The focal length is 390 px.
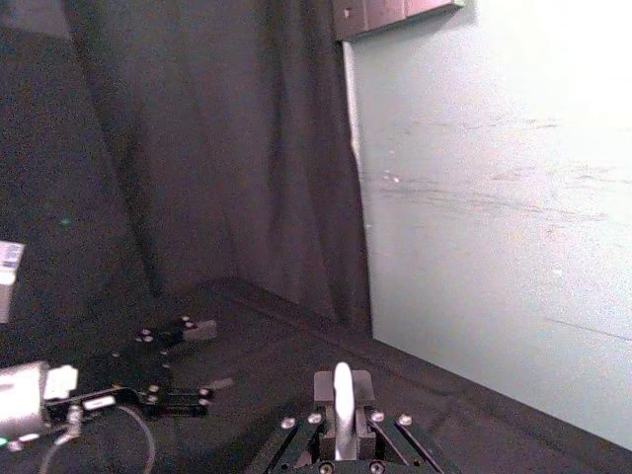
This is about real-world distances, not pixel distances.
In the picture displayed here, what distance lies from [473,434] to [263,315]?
39.5 cm

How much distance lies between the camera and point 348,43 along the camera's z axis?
2.696 feet

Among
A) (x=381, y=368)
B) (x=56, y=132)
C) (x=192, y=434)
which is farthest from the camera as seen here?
(x=56, y=132)

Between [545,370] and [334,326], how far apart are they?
0.42 m

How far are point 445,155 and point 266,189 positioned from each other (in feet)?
1.26

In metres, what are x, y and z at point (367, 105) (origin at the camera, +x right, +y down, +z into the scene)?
(0.114, -0.288, 0.846)

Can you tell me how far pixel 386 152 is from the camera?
2.762 feet

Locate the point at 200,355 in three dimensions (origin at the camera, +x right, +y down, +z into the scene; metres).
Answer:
(-0.174, 0.180, 0.588)

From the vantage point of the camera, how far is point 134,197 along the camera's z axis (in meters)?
0.75

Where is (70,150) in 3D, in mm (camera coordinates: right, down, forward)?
(-423, -150, 666)

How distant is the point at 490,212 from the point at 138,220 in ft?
2.21

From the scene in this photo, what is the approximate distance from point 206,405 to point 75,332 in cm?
51.4

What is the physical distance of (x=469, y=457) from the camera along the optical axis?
1.209 ft

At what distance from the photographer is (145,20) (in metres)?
0.69

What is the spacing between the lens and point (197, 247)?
849 mm

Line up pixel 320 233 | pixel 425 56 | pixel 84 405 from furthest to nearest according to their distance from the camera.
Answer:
pixel 320 233 → pixel 425 56 → pixel 84 405

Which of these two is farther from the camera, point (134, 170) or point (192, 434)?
point (134, 170)

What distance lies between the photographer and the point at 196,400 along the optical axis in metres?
0.34

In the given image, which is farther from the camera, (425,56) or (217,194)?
(217,194)

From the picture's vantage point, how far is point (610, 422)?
0.65 m

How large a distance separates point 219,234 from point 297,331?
0.34 meters

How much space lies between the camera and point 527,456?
0.36 m
